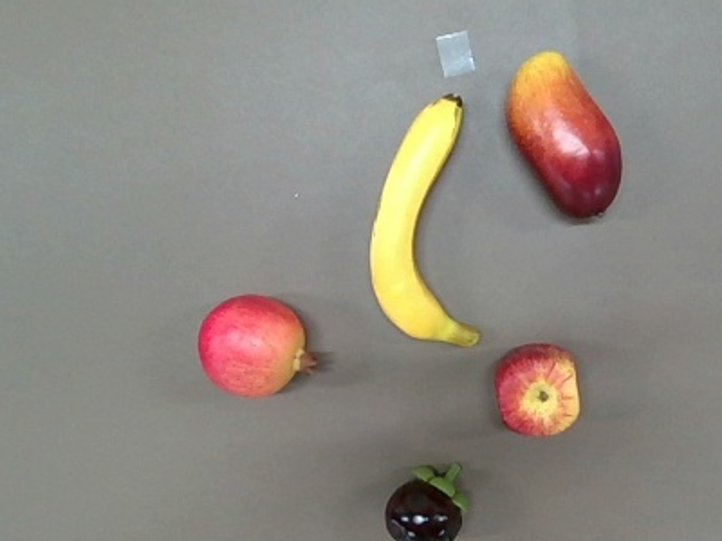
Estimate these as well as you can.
Q1. Depth comparison between the spot at column 704, row 92 and the spot at column 17, row 498: which is farther?
A1. The spot at column 17, row 498

Q2. Between the spot at column 289, row 514 and the apple at column 538, row 388, what's closest to the camera?
A2. The apple at column 538, row 388

Q3. Can you estimate how far the apple at column 538, row 388 is from the spot at column 289, row 514, in centimeters?
A3. 24.9 centimetres

Q4. Distance of the spot at column 264, row 442 from the lens, in centimeters?
A4. 59.1 centimetres

Q5. Range to the spot at column 249, row 49, in centimeters?
A5. 55.5 centimetres

Q6. I want to know how far the spot at column 585, row 11 is from the camera. Answer in centimeters.
A6. 51.5 centimetres

